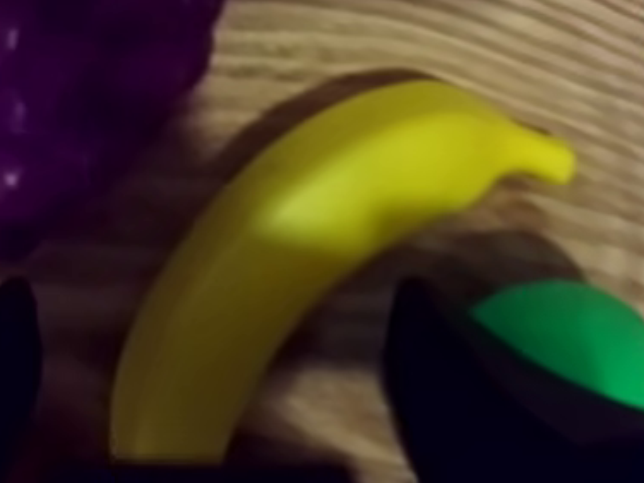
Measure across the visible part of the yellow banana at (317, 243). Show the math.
Real size ≈ 11.0 cm
Edges: (112, 408), (490, 106)
Apparent size = √((490 - 112)² + (408 - 106)²) = 484 px
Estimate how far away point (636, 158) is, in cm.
15.9
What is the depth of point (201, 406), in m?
0.135
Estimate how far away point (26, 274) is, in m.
0.167
